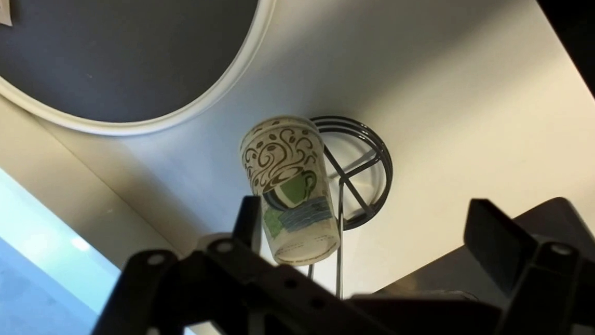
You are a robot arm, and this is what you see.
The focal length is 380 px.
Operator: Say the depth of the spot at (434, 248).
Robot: Looks like 55.9 cm.
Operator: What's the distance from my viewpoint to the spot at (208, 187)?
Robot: 56.1 cm, roughly.
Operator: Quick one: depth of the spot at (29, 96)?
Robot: Around 50.2 cm.
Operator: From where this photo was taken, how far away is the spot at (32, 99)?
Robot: 50.1 cm.
